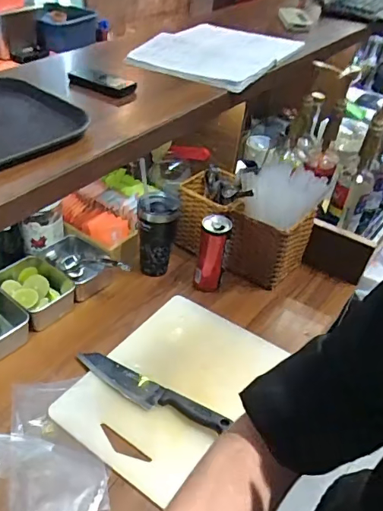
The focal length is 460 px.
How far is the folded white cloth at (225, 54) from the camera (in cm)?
91.9
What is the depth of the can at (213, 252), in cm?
87.8
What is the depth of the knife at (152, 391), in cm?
71.9
